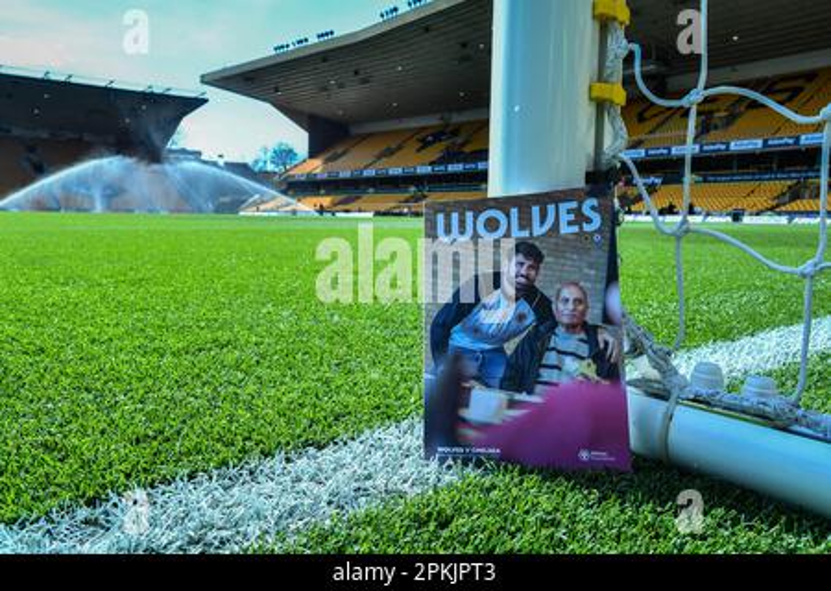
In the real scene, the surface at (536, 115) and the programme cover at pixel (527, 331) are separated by 7.7 inches, point to point.
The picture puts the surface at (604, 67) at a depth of 30.2 inches.
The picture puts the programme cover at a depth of 28.7 inches.
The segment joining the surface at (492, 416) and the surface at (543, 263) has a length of 5.6 inches.
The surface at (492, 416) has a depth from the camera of 28.9 inches.
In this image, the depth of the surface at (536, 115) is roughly 29.3 inches.
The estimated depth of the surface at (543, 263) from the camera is 28.5 inches.
